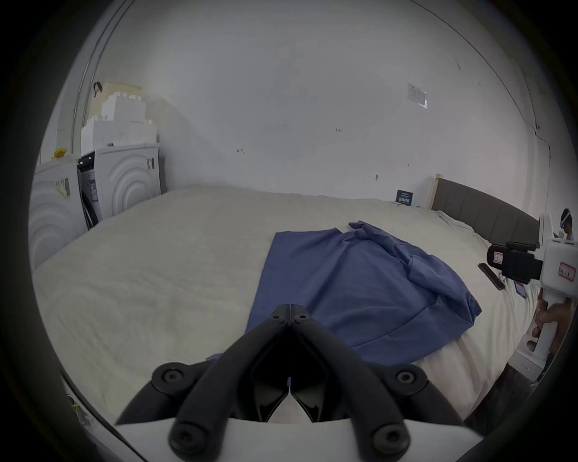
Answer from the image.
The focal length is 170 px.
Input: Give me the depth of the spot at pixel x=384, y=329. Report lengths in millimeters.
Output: 221 mm
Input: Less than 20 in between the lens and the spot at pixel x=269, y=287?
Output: yes
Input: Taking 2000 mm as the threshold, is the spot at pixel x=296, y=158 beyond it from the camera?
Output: no
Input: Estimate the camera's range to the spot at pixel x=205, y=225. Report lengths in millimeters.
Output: 500 mm
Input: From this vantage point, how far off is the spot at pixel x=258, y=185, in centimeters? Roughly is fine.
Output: 114 cm
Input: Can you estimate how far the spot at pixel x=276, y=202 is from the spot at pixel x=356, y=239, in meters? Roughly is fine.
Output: 0.45 m
